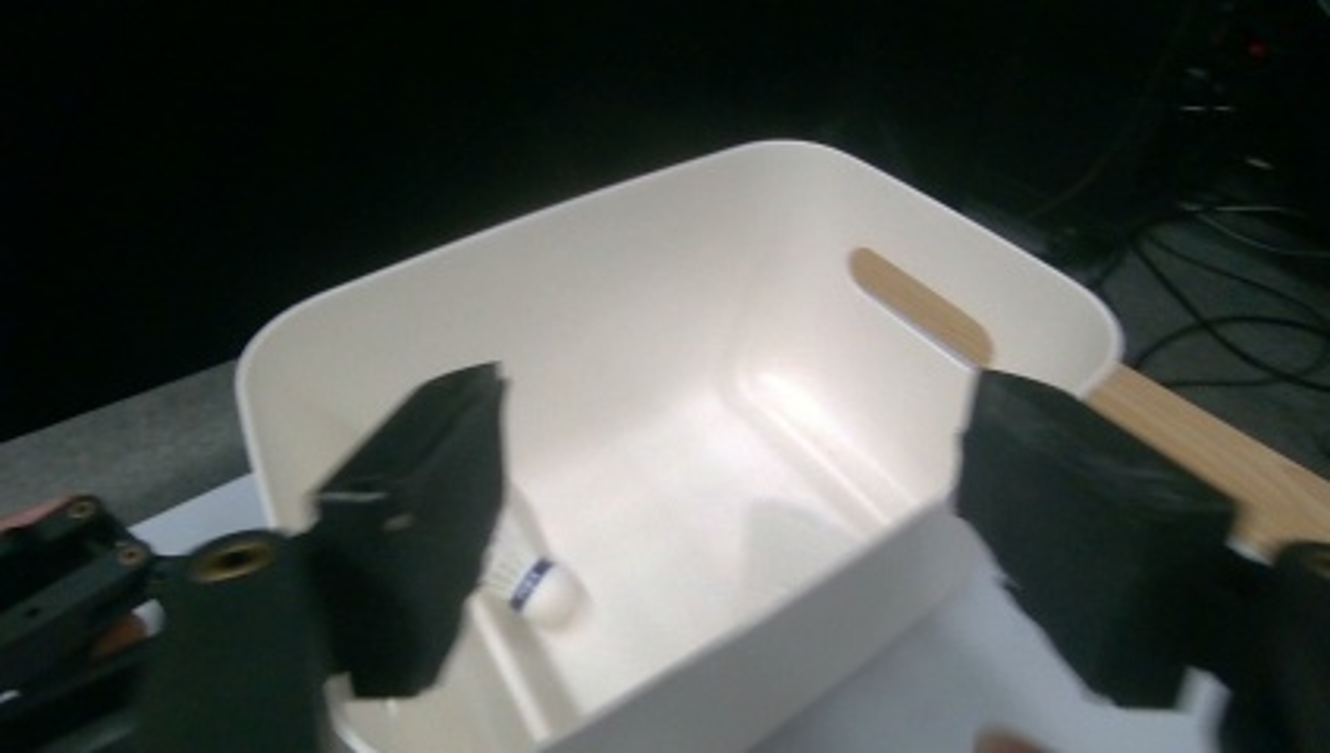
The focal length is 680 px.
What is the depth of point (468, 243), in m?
0.265
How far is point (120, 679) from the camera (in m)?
0.174
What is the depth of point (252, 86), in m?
0.939
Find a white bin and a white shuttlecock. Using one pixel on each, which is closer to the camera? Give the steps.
White bin: at (735, 403), depth ≈ 39.5 cm
White shuttlecock: at (537, 588), depth ≈ 28.6 cm
Comparison: 28.6 < 39.5
Closer to the camera: white shuttlecock
